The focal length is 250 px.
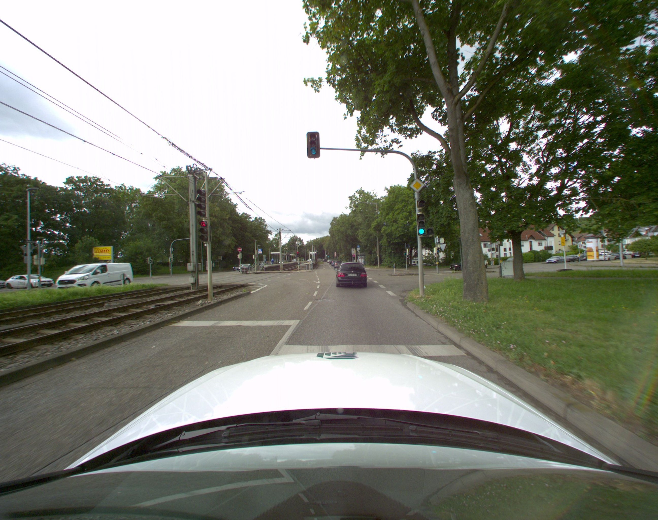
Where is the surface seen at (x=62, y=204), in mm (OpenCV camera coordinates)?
(-43210, -8546, 39175)

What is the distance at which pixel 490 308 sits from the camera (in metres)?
5.97

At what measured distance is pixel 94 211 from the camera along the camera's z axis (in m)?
43.9

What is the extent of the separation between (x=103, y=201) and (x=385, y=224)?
51.0m

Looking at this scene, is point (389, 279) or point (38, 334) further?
point (389, 279)

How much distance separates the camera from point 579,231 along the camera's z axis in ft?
28.0

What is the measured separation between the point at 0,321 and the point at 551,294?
17584 millimetres

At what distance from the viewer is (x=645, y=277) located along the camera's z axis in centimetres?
1007

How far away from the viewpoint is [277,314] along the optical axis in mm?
7122

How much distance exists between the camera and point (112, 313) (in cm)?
807

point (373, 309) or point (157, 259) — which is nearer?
point (373, 309)

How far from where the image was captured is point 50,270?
34.8 meters

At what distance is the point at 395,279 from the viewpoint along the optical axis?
773 inches

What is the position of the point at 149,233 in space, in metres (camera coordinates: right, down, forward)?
(-34.29, -4.50, 45.92)

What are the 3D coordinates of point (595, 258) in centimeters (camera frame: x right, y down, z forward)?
(4373, -5, 4111)

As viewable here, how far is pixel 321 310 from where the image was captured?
25.3 ft

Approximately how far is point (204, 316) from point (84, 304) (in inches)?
313

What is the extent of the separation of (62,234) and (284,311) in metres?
52.1

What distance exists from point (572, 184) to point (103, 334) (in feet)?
55.7

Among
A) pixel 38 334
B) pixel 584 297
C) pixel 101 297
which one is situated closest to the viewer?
pixel 38 334

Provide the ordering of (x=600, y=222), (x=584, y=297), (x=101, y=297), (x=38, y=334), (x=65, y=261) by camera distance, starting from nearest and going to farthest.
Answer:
(x=38, y=334) → (x=584, y=297) → (x=600, y=222) → (x=101, y=297) → (x=65, y=261)

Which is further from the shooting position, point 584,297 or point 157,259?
point 157,259

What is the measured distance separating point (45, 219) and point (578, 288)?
2376 inches
